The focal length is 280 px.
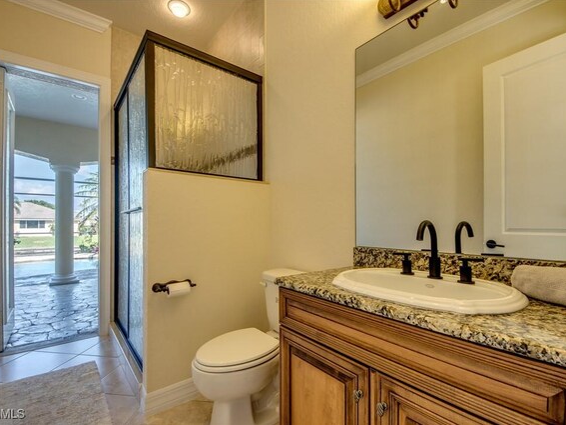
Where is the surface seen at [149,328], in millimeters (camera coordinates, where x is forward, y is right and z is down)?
(1521, -746, 644)

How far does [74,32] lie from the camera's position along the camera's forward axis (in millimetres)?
2453

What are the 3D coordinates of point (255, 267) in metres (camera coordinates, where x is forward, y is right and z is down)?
(1.97, -0.20, 0.39)

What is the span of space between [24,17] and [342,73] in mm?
2735

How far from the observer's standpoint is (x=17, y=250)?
5649 millimetres

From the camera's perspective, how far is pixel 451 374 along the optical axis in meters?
0.63

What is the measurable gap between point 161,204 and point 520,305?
1554 millimetres

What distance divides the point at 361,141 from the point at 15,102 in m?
4.84

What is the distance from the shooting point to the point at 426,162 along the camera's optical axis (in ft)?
4.05

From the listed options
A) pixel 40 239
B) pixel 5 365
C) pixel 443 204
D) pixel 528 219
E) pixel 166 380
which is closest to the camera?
pixel 528 219

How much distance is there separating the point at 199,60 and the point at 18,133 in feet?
14.5

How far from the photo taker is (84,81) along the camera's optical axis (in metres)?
2.48

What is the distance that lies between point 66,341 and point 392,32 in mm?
3357

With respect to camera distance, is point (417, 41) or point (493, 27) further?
point (417, 41)

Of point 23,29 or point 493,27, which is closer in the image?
point 493,27

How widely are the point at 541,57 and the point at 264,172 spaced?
1.54 meters

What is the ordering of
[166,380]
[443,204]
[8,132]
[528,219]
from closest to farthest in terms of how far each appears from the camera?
[528,219] → [443,204] → [166,380] → [8,132]

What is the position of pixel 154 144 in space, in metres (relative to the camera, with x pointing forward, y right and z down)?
(1.59, -0.75, -0.40)

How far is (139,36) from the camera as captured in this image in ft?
9.10

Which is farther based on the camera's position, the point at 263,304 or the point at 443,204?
the point at 263,304

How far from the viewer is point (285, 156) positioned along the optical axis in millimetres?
1908

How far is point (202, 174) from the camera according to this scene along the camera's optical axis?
1721mm

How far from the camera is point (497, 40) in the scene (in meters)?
1.05
